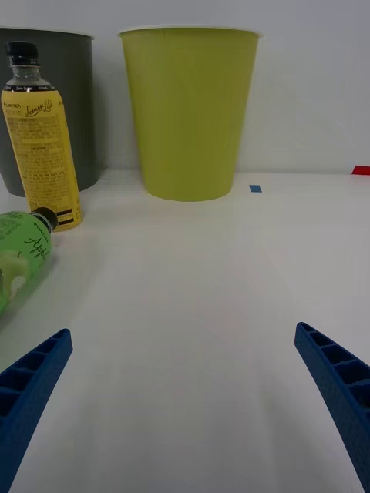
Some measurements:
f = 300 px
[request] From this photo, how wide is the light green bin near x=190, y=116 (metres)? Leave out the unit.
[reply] 0.170
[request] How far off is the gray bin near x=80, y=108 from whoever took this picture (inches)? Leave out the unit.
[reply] 18.3
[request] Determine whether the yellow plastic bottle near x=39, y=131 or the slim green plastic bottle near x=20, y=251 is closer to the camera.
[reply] slim green plastic bottle
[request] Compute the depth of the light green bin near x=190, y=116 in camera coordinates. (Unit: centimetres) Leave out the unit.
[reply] 41.2
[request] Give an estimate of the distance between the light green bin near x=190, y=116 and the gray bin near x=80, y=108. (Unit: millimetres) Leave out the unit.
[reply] 181
